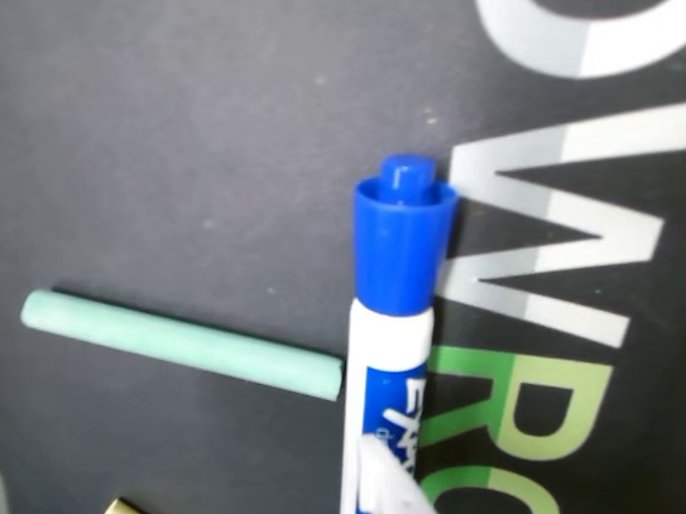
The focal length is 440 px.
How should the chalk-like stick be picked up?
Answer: Grip it gently near the middle, as it may snap if squeezed or bent.
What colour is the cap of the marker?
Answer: Blue.
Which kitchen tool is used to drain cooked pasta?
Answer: A colander.
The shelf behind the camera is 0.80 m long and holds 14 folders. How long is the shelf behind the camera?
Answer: 0.80 m.
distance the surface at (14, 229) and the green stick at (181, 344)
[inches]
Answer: 2.0 inches
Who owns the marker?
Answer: The photo can't tell me that.
